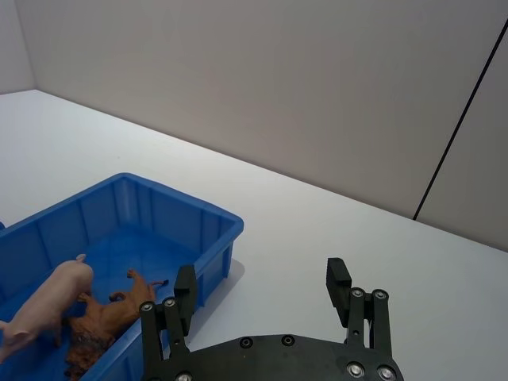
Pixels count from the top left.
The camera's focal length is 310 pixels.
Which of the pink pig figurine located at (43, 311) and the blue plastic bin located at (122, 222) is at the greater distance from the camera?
the blue plastic bin

